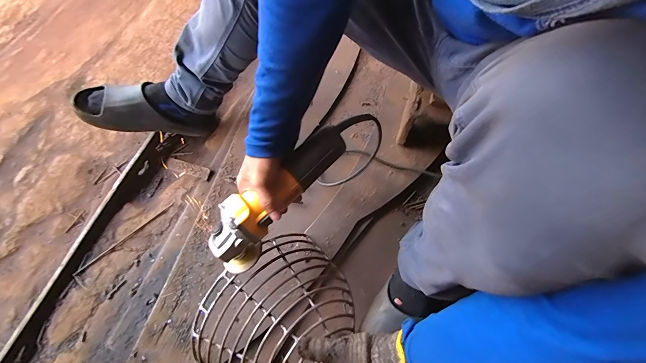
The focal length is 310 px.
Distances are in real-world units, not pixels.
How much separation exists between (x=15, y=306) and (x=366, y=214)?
27.88 inches

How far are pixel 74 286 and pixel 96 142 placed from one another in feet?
1.114

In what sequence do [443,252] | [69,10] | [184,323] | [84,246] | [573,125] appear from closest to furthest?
1. [573,125]
2. [443,252]
3. [184,323]
4. [84,246]
5. [69,10]

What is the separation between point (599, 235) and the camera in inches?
5.66

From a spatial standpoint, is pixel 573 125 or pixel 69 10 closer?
pixel 573 125

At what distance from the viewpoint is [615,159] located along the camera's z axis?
129mm

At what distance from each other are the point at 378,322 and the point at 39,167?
0.819 meters

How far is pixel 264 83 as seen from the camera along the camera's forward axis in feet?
1.324

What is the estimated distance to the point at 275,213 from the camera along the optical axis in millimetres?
455

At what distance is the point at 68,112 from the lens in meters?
0.788

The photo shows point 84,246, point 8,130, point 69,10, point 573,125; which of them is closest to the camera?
point 573,125

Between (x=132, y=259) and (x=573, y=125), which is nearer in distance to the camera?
(x=573, y=125)

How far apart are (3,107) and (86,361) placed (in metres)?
0.743

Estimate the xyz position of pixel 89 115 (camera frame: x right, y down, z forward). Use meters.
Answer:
(-0.450, -0.126, 0.599)

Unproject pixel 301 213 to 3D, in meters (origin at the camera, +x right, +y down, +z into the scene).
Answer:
(-0.043, 0.065, 0.626)

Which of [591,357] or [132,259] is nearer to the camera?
[591,357]

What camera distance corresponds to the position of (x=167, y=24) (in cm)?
88.8

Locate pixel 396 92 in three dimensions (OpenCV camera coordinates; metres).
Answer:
(0.175, -0.213, 0.740)

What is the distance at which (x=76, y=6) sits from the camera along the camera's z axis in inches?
40.95

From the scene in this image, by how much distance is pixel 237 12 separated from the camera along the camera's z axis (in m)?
0.485

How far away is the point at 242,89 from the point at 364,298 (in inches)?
22.29

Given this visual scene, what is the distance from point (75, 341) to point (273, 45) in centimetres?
63.1

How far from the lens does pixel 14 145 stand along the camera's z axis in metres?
0.771
